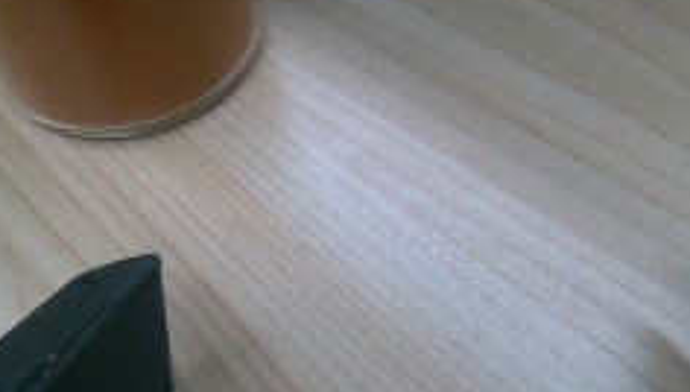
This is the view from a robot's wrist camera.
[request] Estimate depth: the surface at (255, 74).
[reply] 12.0 cm
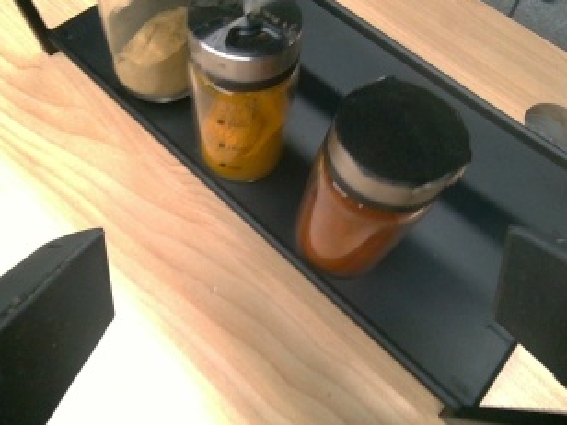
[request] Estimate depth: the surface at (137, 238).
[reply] 25.4 cm
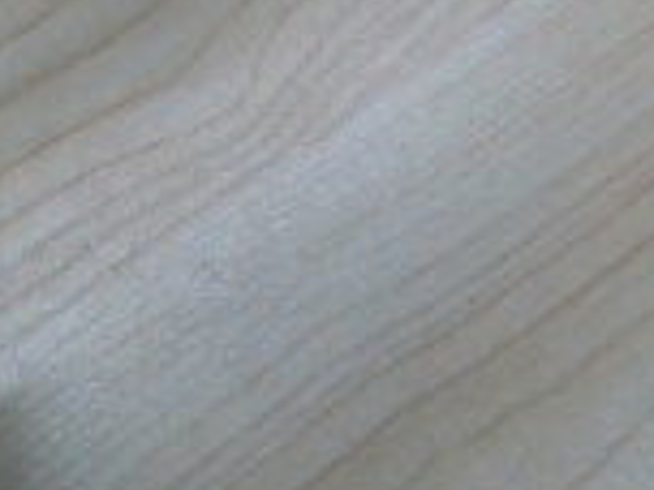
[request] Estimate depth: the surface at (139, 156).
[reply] 11.6 cm
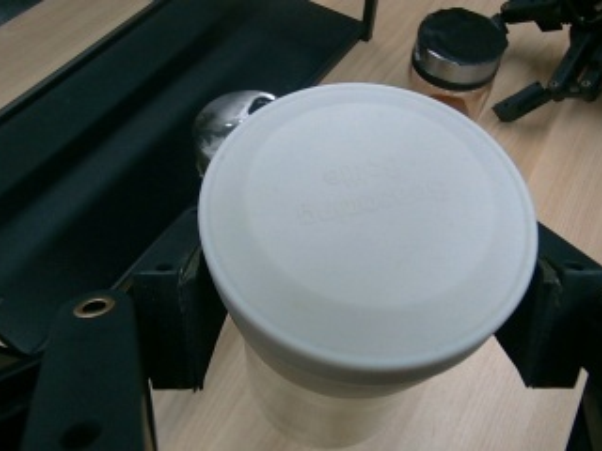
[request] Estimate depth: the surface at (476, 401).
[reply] 25.1 cm
